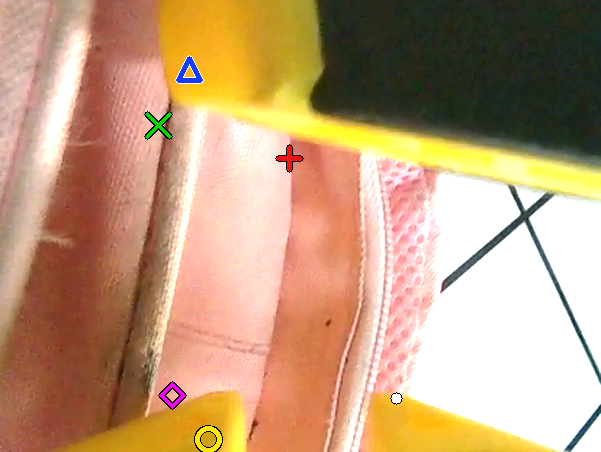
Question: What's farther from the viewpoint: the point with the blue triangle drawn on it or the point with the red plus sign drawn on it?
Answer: point with the red plus sign drawn on it

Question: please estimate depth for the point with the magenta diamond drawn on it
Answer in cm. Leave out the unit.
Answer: 11.1

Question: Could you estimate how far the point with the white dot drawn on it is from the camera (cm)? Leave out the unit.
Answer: 8.8

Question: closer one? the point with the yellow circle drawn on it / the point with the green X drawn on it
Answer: point with the yellow circle drawn on it

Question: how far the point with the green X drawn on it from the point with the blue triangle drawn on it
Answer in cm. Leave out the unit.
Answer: 4.1

